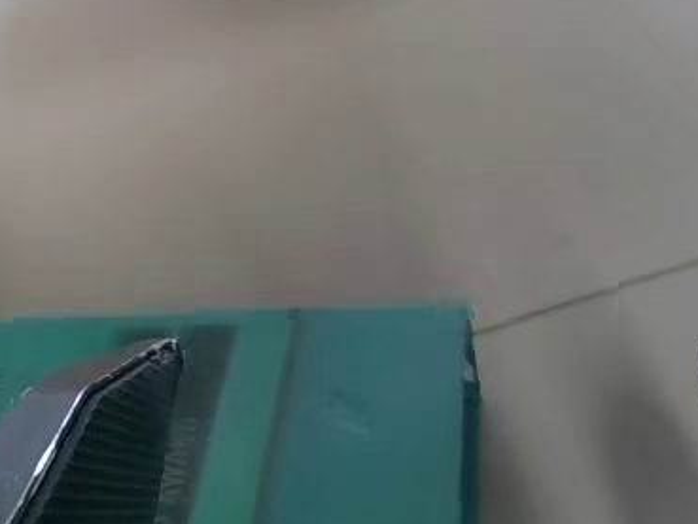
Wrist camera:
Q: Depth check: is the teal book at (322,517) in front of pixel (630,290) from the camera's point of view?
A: Yes.
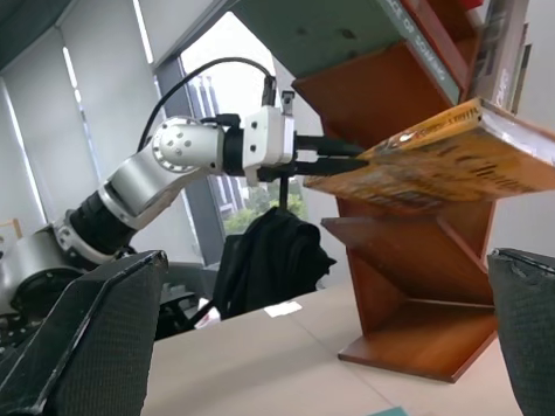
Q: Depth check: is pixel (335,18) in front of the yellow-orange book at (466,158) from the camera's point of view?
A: No.
